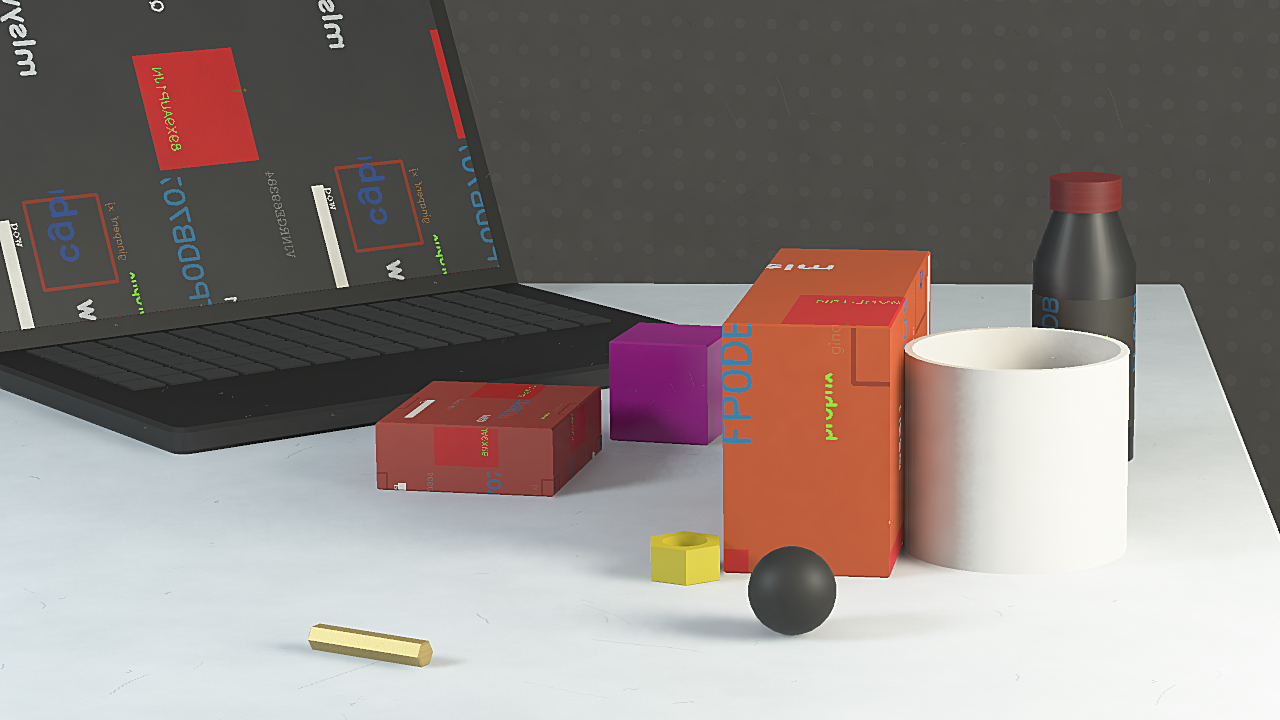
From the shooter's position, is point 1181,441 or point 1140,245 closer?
point 1181,441

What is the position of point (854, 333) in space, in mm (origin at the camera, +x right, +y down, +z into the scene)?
(79, -10, 1350)

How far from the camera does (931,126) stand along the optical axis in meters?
3.873

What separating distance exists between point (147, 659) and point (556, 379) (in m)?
0.446

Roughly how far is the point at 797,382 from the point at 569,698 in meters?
0.191

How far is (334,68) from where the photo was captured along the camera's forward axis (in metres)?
1.892

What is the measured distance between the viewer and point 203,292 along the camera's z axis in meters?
1.815

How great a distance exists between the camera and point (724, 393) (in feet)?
4.471

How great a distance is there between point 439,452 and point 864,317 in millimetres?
224

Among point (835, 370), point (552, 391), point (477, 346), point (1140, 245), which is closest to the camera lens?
point (835, 370)

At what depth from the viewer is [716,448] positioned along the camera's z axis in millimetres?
1583

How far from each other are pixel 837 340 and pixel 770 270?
11.9cm

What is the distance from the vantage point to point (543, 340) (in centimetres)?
176.1

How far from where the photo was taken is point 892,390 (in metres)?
1.361

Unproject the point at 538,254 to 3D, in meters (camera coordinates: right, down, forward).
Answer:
(-0.113, -0.117, 4.058)

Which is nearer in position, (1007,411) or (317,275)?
(1007,411)

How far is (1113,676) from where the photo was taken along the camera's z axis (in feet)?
4.062
